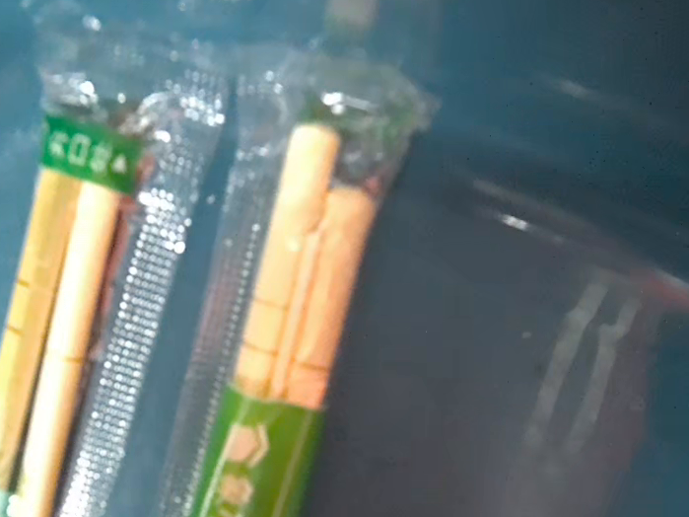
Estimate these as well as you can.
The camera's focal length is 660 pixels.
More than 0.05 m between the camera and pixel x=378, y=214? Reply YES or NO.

YES

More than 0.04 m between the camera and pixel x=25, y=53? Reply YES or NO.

YES

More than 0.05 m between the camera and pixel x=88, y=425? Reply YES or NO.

YES

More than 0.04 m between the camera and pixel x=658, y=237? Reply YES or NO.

YES

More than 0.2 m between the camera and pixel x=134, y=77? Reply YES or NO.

NO

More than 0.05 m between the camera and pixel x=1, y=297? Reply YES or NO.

YES

